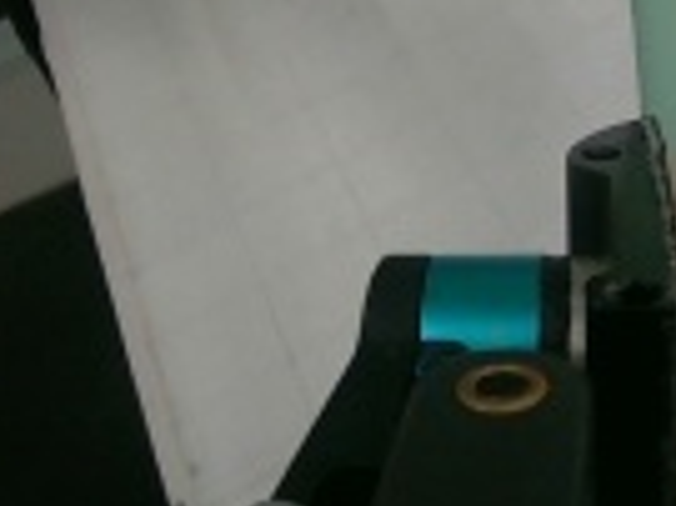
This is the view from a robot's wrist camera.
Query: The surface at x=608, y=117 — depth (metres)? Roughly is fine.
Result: 0.21m.
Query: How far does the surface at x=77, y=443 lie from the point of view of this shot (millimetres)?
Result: 323mm.
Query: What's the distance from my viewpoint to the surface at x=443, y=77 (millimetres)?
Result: 237mm.
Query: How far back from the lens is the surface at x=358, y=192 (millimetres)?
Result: 226mm.
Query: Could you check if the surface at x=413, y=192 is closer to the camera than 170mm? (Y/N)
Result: N.
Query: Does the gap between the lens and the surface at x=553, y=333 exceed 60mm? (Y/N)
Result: Y.
